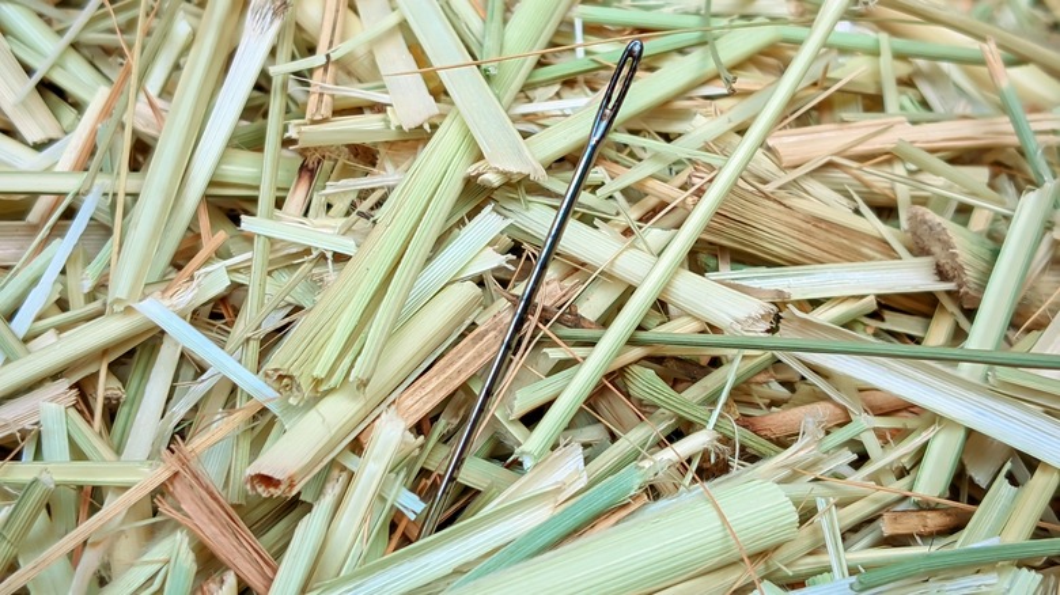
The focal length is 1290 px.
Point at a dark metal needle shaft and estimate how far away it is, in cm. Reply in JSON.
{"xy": [538, 273], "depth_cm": 11.2}
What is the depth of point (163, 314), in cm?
11.2
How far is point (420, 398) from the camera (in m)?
0.110
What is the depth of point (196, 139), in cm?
11.9
